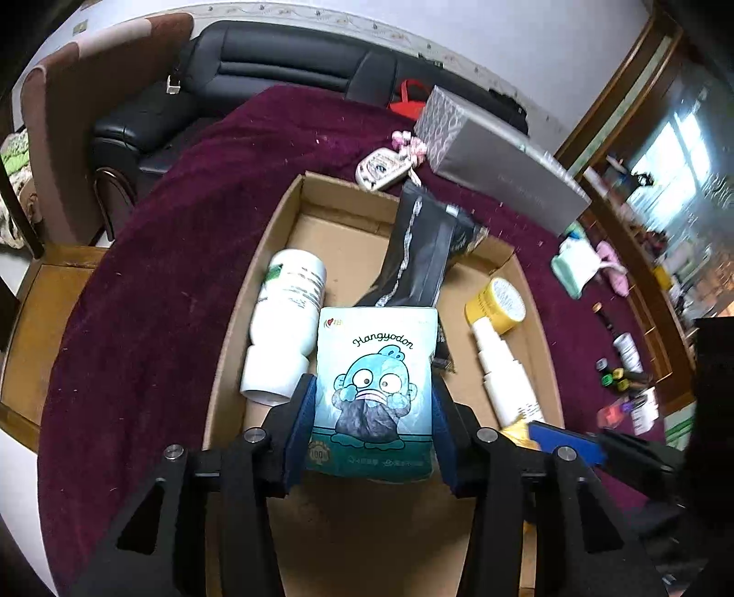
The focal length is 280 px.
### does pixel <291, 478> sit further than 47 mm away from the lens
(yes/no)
Yes.

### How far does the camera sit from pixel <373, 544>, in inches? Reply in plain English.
In this image, the depth of pixel <373, 544> is roughly 4.2 in.

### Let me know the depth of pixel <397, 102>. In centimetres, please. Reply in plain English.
Pixel <397, 102> sits 97.8 cm from the camera.

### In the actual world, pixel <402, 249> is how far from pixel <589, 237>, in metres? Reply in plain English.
The vector from pixel <402, 249> to pixel <589, 237> has a length of 0.672 m.

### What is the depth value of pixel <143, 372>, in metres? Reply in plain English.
Pixel <143, 372> lies at roughly 0.105 m from the camera.

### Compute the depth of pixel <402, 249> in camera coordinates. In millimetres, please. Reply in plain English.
In this image, the depth of pixel <402, 249> is roughly 165 mm.

